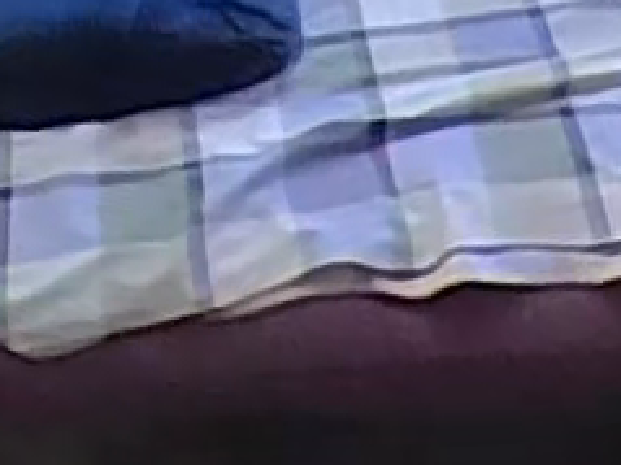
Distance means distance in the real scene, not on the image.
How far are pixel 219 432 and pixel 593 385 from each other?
0.280 meters

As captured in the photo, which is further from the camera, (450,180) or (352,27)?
(352,27)

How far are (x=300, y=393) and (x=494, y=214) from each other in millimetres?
198

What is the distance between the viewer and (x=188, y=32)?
4.464 feet

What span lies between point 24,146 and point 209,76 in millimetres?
164

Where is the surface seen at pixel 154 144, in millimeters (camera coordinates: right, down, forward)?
(-125, -71, 1297)

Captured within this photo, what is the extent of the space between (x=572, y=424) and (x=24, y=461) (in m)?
0.554

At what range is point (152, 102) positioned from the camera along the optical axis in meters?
1.325

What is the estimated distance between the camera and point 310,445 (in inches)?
50.02

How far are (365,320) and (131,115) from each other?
272 mm

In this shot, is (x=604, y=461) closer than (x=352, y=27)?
Yes

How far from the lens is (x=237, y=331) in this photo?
117.8cm

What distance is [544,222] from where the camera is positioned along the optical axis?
122.5 cm

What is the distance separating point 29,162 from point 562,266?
16.48 inches

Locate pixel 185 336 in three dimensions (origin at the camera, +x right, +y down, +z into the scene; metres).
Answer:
(-0.090, 0.075, 1.178)

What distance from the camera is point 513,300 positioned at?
1194mm

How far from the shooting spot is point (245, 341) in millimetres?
1180

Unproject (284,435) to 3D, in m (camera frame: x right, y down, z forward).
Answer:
(-0.020, 0.156, 1.257)

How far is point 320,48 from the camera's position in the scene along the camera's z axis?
139.5 centimetres

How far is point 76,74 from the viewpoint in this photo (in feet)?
4.313
